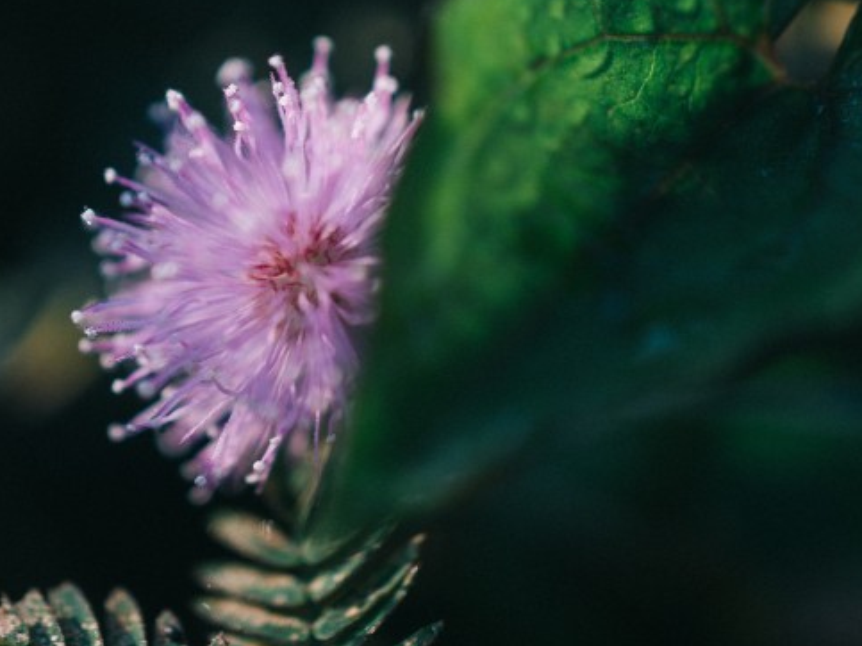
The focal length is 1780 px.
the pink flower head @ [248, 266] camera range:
9 centimeters
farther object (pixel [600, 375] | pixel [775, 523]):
pixel [775, 523]
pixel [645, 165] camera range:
7 centimeters
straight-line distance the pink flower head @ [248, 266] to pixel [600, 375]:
3 centimeters
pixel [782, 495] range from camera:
8 centimeters
